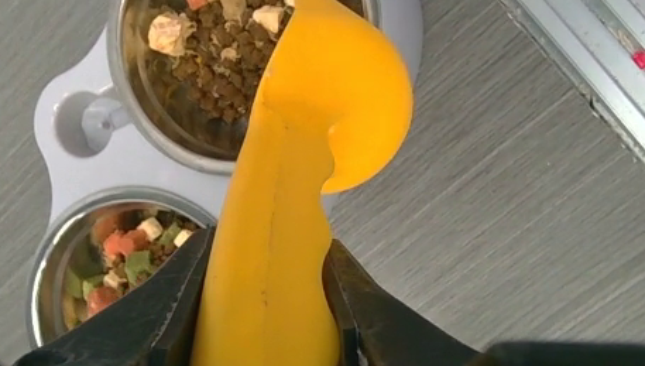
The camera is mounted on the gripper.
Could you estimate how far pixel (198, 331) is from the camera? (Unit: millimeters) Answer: 99 mm.
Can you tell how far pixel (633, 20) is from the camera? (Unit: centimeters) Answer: 33.7 cm.
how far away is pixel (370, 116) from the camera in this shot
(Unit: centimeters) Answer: 18.1 cm.
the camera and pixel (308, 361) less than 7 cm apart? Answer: No.
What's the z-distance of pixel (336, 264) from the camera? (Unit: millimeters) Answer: 115 mm.
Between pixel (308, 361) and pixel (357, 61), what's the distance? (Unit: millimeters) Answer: 107 mm.
